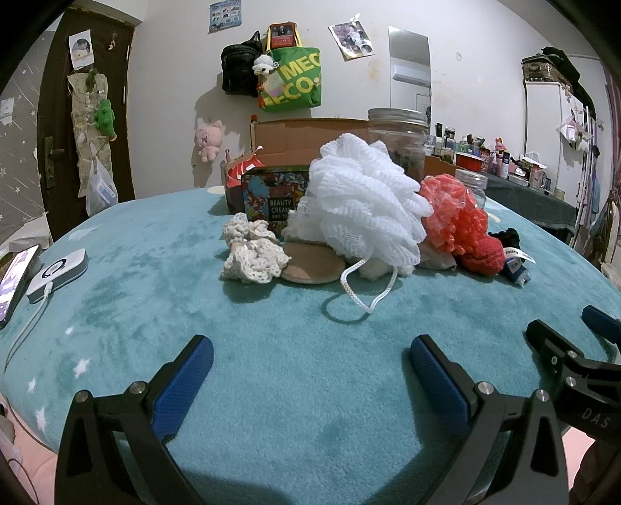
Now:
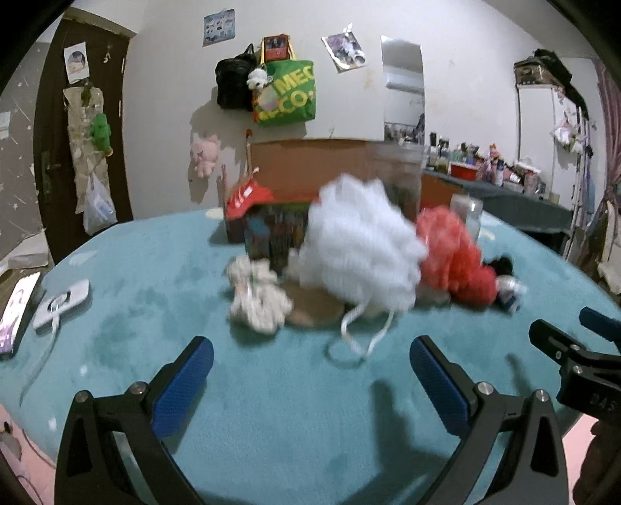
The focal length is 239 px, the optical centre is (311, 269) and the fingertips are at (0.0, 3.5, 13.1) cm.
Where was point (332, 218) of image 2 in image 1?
[333, 169]
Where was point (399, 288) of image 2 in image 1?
[403, 241]
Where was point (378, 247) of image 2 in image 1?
[379, 198]
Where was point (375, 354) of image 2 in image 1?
[377, 312]
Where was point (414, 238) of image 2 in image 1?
[417, 194]
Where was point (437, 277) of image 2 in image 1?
[442, 238]
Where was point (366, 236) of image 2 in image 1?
[367, 186]
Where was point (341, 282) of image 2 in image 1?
[341, 233]
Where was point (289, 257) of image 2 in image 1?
[288, 216]
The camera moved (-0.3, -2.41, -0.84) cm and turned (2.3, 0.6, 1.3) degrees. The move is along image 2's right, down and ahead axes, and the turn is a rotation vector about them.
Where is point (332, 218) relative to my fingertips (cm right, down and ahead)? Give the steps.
Match in image 1: (333, 169)
Lens distortion: too large to triangulate
Depth by eye ~ 14.6 cm
Right of the camera = (x - centre x) * depth / focal length = (332 - 311) * 14.6 / 239 = 1.3 cm
Down from the camera = (y - centre y) * depth / focal length = (218 - 269) * 14.6 / 239 = -3.1 cm
From the fingertips = (right, down, depth) - fingertips = (1.3, -3.1, 14.6) - (0.0, 3.5, 13.1) = (1.3, -6.6, 1.5) cm
Would closing now pinch that exact spot? no
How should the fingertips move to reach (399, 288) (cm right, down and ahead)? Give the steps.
Match in image 1: (403, 241)
Lens distortion: small
With the camera's turn undone = (403, 241) rotated by (-2.3, -0.6, -1.3) degrees = (399, 249)
Parallax in y = 249 - 288 = -39 px
Pixels from centre = 249 - 269 = -20 px
Depth = (focal length * move down - pixels from centre * move ahead) / parallax = (239 * (-2.41) - (-20) * (-0.84)) / (-39) = (-575.99 - 16.8) / (-39) = -592.79 / (-39) = 15.2 cm
Right of the camera ~ 5.9 cm
Down from the camera ~ 1.2 cm
From the fingertips = (right, down, depth) - fingertips = (5.9, 1.2, 15.2) - (0.0, 3.5, 13.1) = (5.9, -2.3, 2.1) cm
Would closing now pinch that exact spot? no
